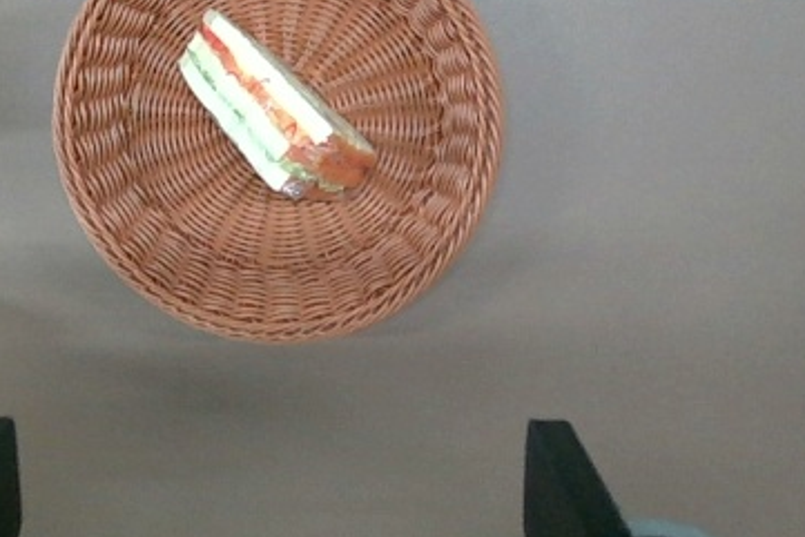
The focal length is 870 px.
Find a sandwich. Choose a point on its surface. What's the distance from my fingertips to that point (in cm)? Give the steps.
Where the fingertips would meet: pixel (278, 433), depth: about 16.3 cm
Sandwich: pixel (275, 112), depth: about 50.6 cm
Ahead = object depth - fingertip depth = 50.6 - 16.3 = 34.3 cm
Right of the fingertips: about -2.7 cm
Down from the fingertips: about -7.8 cm
Total distance = sqrt(ahead^2 + right^2 + down^2) = sqrt(34.3^2 + (-2.7)^2 + (-7.8)^2) = 35.3 cm
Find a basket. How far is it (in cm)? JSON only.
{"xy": [125, 212], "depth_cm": 59.5}
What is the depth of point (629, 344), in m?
0.632
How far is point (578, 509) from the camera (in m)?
0.117
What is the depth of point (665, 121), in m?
0.612
